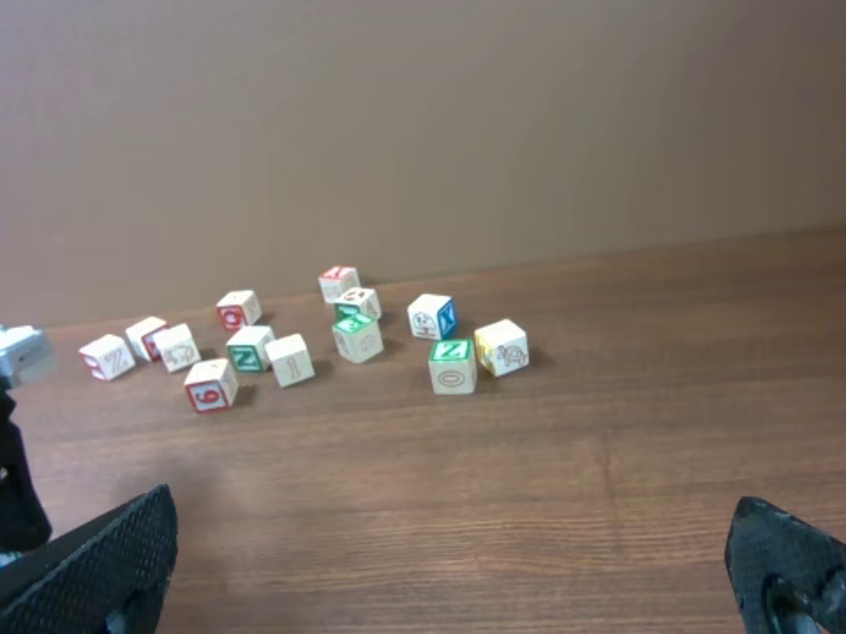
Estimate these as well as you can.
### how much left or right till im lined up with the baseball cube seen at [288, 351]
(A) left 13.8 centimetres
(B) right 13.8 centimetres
(A) left 13.8 centimetres

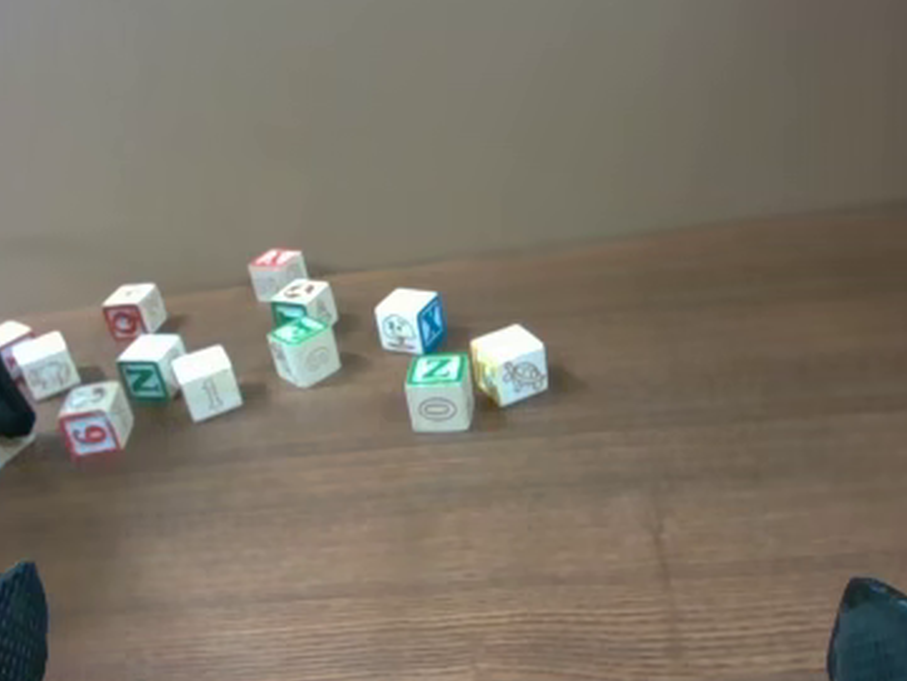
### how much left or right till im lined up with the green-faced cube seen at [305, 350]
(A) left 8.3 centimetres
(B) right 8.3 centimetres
(A) left 8.3 centimetres

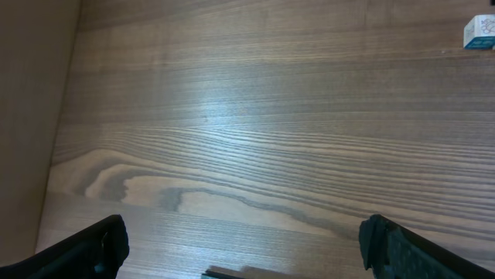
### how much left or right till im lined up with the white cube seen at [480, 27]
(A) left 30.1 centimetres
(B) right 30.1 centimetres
(B) right 30.1 centimetres

